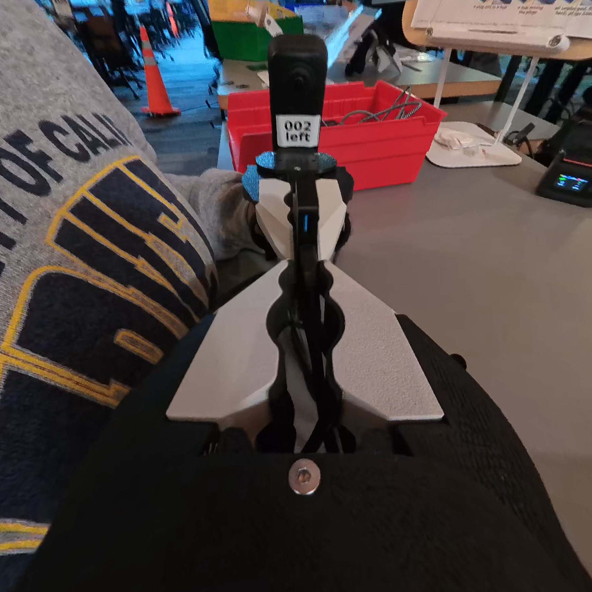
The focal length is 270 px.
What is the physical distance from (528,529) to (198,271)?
198mm

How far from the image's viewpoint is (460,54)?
2.070 meters

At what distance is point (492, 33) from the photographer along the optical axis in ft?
1.293

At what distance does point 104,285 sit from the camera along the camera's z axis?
123 millimetres

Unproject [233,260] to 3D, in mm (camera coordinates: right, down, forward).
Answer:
(-75, -44, 333)

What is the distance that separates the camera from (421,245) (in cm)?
33.6

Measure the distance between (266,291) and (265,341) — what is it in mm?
27

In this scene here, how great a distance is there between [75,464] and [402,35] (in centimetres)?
156.2

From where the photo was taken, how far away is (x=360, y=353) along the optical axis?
3.17 inches

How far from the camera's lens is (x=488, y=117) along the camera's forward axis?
63.3 cm

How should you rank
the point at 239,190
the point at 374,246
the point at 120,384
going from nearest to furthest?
the point at 120,384 < the point at 239,190 < the point at 374,246

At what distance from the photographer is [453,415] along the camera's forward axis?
64mm

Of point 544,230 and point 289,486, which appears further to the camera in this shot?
point 544,230

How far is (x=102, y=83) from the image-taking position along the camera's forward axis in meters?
0.196

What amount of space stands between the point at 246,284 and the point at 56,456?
0.221 metres

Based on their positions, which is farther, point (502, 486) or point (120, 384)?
point (120, 384)

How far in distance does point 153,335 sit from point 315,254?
9.1cm

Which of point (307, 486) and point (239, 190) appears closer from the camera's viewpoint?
point (307, 486)

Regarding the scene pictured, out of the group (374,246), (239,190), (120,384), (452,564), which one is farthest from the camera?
(374,246)

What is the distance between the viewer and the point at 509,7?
0.379 m

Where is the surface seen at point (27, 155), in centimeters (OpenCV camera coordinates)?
(-11.0, -5.9, 11.5)

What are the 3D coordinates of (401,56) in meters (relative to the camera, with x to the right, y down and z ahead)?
(0.374, -0.852, 0.921)

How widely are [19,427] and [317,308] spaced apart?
0.109m
